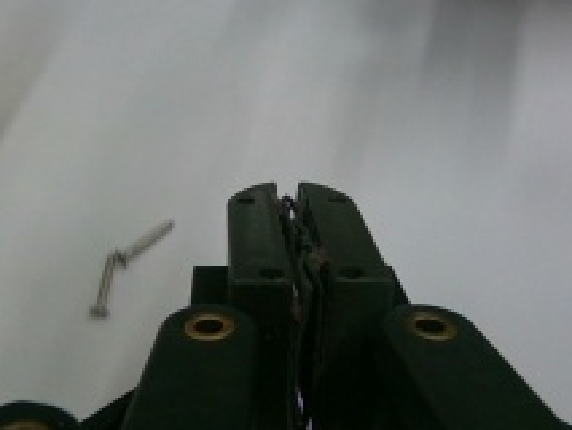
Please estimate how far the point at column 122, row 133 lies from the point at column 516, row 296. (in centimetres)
16.5 centimetres.
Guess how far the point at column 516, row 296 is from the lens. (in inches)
8.5 inches.
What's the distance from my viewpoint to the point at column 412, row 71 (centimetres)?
26.5 centimetres.
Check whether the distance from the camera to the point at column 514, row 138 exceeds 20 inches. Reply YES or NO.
NO.
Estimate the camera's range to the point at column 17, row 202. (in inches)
8.6 inches.
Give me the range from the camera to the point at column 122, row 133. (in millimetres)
240 millimetres.
